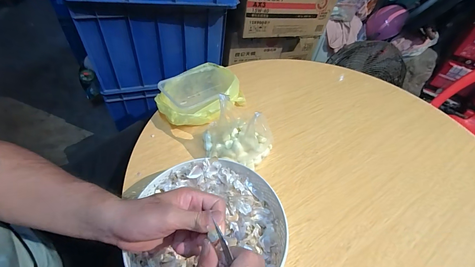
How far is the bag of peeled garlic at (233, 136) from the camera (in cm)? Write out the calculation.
Edge pixels: (210, 124), (271, 148)
Real size: about 13.5 cm
Size in the image = sqrt((271 - 210)^2 + (148 - 124)^2) = 66 px
Focal length: about 230 px
Distance = focal length * real size / size in the image = 230 * 13.5 / 66 = 47.0 cm
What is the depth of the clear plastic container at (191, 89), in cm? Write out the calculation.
Edge pixels: (168, 98), (231, 72)
Real size: about 17.2 cm
Size in the image = sqrt((231 - 168)^2 + (98 - 72)^2) = 68 px
Distance = focal length * real size / size in the image = 230 * 17.2 / 68 = 58.2 cm
